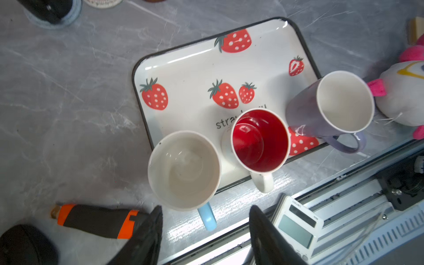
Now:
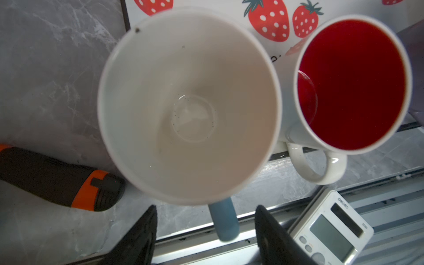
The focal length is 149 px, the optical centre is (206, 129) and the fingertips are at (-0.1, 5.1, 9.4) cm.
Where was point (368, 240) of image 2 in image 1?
[322, 228]
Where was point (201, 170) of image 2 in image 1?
[193, 196]
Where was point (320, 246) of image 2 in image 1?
[289, 238]
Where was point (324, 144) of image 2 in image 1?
[253, 171]
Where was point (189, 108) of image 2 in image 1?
[185, 158]
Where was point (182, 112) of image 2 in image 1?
[181, 161]
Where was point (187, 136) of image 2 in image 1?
[186, 176]
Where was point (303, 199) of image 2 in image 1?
[272, 206]
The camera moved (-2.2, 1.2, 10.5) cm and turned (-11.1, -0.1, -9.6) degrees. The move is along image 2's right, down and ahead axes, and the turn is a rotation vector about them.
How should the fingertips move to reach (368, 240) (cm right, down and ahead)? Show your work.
In image 1: (322, 228)
Lens distortion: small
With the camera's turn undone = (322, 228) rotated by (11.1, 0.1, 9.6) degrees = (296, 206)
Shift in x = 296 - 368 = -72 px
Pixels from centre = 296 - 206 = 90 px
Depth = (focal length * move right - pixels from centre * move ahead) / shift = (149 * (-2.2) - 90 * 10.5) / (-72) = (-327.8 - 945) / (-72) = -1272.8 / (-72) = 17.7 cm
Right of the camera ~ 19.3 cm
Down from the camera ~ 12.4 cm
From the fingertips = (right, down, depth) - fingertips = (19.3, 12.4, 17.7) - (-0.1, 5.1, 9.4) = (19.4, 7.3, 8.3) cm
Would the fingertips close on that exact spot? no
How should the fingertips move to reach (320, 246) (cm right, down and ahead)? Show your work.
In image 1: (289, 238)
Lens distortion: small
With the camera's turn undone = (289, 238) rotated by (11.1, 0.1, 9.6) degrees = (265, 209)
Shift in x = 265 - 320 = -55 px
Pixels from centre = 265 - 206 = 59 px
Depth = (focal length * move right - pixels from centre * move ahead) / shift = (149 * (-2.2) - 59 * 10.5) / (-55) = (-327.8 - 619.5) / (-55) = -947.3 / (-55) = 17.2 cm
Right of the camera ~ 13.2 cm
Down from the camera ~ 12.6 cm
From the fingertips = (right, down, depth) - fingertips = (13.2, 12.6, 17.2) - (-0.1, 5.1, 9.4) = (13.3, 7.5, 7.8) cm
Would the fingertips close on that exact spot? no
